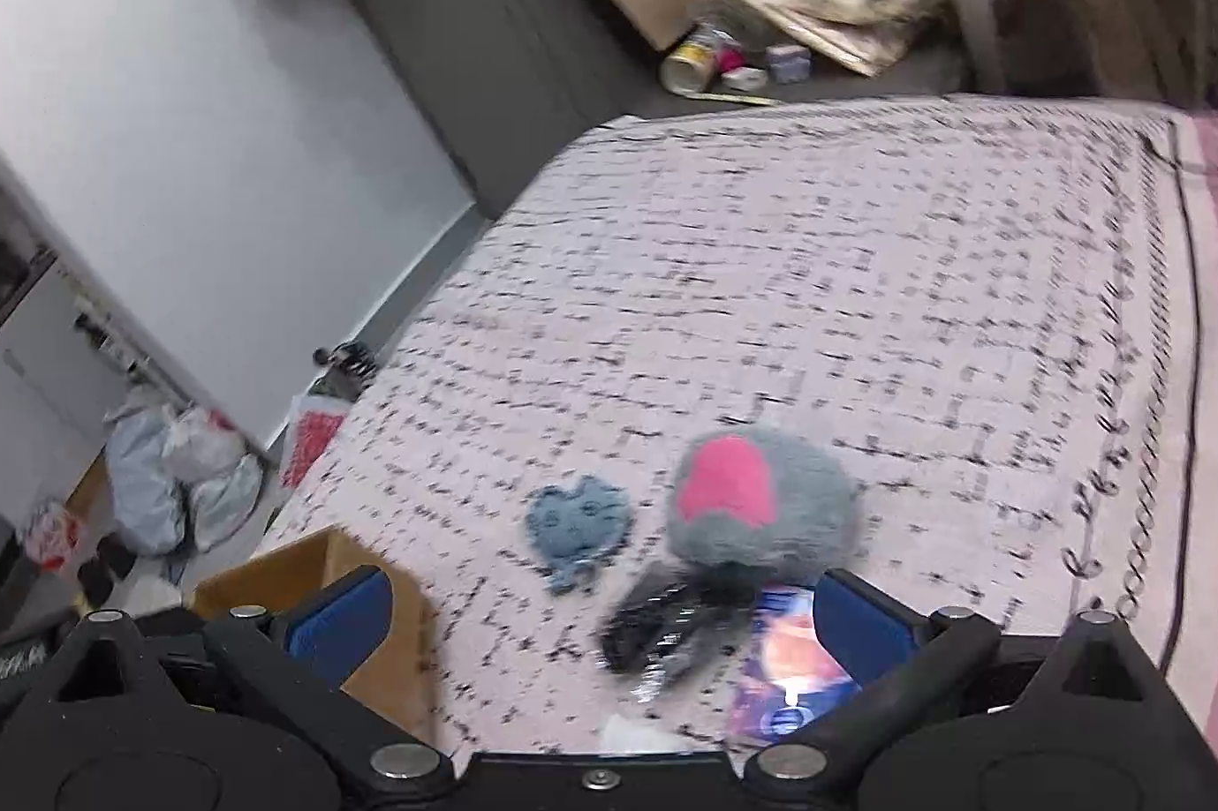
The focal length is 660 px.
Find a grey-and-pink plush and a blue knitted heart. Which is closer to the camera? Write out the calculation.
Grey-and-pink plush: at (758, 506), depth ~ 26.8 cm
Blue knitted heart: at (578, 524), depth ~ 37.8 cm
Comparison: 26.8 < 37.8
Answer: grey-and-pink plush
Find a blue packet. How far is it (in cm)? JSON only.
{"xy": [793, 668], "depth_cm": 25.3}
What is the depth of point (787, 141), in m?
0.577
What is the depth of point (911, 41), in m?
0.675
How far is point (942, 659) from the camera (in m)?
0.073
